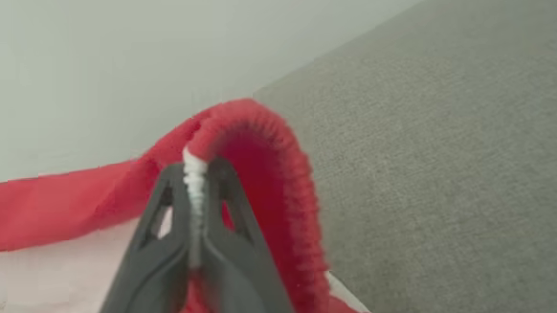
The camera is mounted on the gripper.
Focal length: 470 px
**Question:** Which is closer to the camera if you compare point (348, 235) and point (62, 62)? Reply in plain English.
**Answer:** In the depth comparison of point (348, 235) and point (62, 62), the closer one is point (348, 235).

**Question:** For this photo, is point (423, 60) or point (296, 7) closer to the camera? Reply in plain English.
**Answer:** Looking at point (423, 60) and point (296, 7), what sits nearer the lens is point (423, 60).

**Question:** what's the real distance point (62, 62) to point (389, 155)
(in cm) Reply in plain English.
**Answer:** Taking depth into account, point (62, 62) and point (389, 155) are 47.5 centimetres apart.

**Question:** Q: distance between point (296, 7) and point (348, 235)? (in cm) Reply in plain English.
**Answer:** The distance from point (296, 7) to point (348, 235) is 37.8 centimetres.

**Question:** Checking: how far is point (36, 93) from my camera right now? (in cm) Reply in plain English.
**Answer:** Point (36, 93) sits 58.5 centimetres from the camera.

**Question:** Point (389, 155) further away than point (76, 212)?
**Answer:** Yes.

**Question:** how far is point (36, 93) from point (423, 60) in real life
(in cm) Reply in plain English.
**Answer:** A string stretched from point (423, 60) to point (36, 93) would measure 50.3 centimetres.

